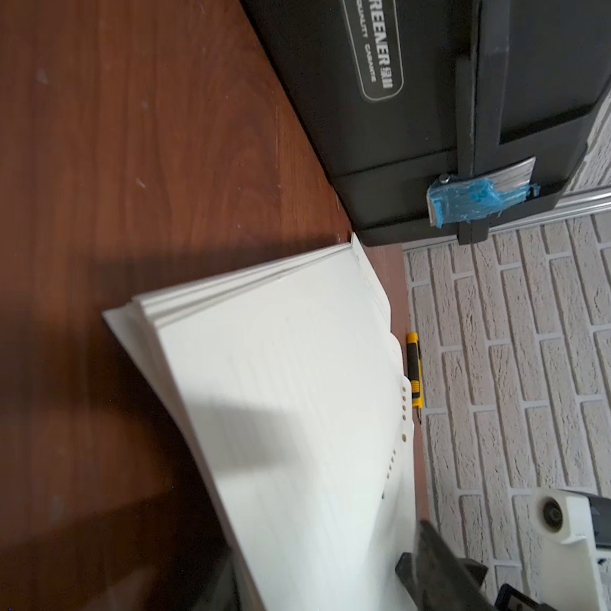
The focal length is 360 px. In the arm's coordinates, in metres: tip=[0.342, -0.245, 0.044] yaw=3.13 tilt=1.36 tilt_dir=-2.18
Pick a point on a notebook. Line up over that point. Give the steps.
Notebook: at (266, 351)
Where the gripper would land: (225, 532)
Offset right in the image ≈ -0.005 m (measured parallel to the ground, though from here the point appears right of the landing spot)
Offset up in the image ≈ 0.051 m
Image right, in the arm's axes = (cos(yaw), sin(yaw)) = (cos(3.13), sin(3.13)) = (-1.000, 0.012)
Image up, in the arm's axes = (-sin(yaw), cos(yaw)) = (-0.012, -1.000)
Move = offset right × image right + offset up × image up = -0.005 × (-1.000, 0.012) + 0.051 × (-0.012, -1.000) = (0.004, -0.051) m
Target = tip + move = (0.342, -0.245) + (0.004, -0.051) = (0.346, -0.296) m
Distance to move = √(0.004² + (-0.051)²) = 0.051 m
Lined up before moving (within 0.02 m)? 0.051 ≥ 0.02, so no
